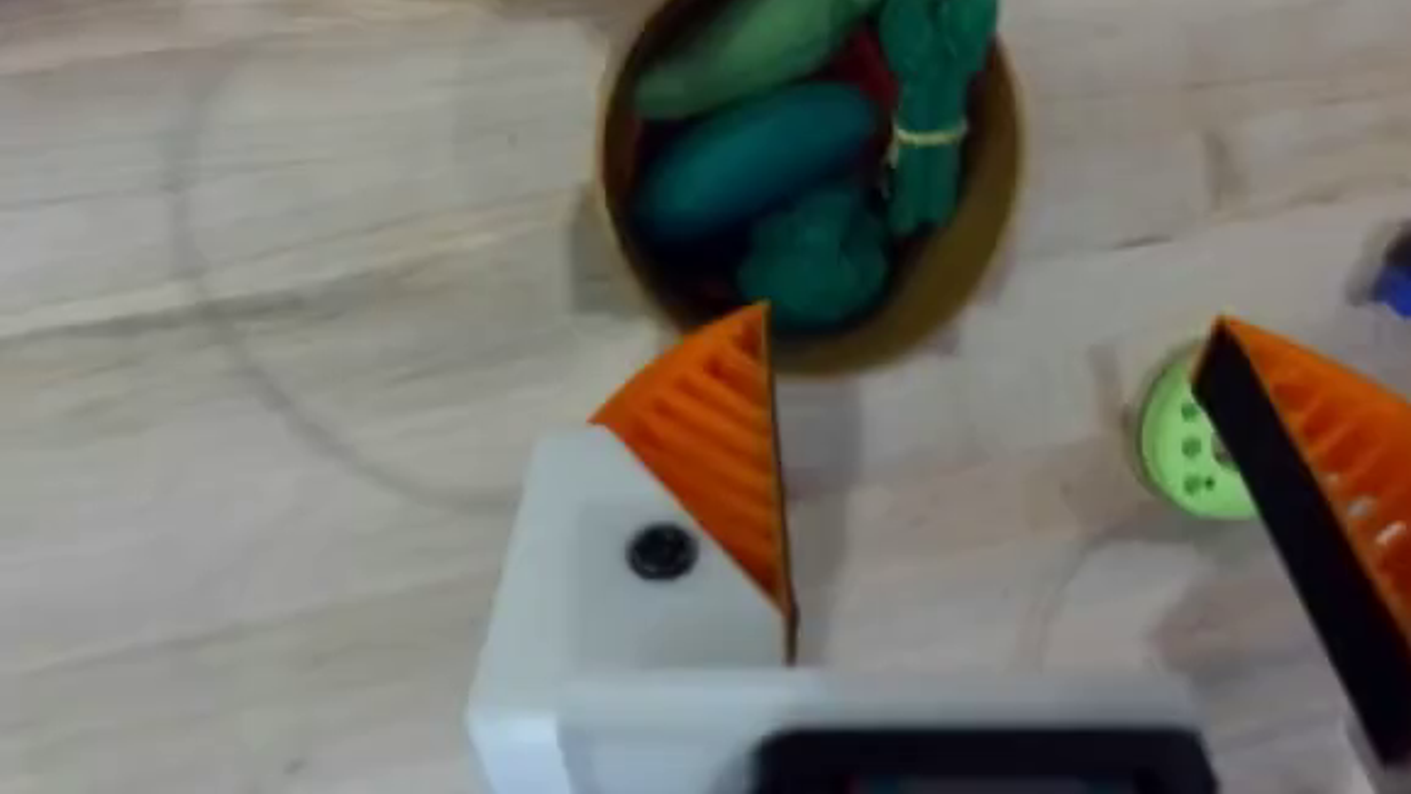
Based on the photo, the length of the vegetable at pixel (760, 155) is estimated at 8.8 centimetres.
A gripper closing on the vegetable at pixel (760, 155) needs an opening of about 3.6 centimetres.
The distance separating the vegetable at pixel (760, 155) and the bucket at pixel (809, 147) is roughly 1.7 centimetres.
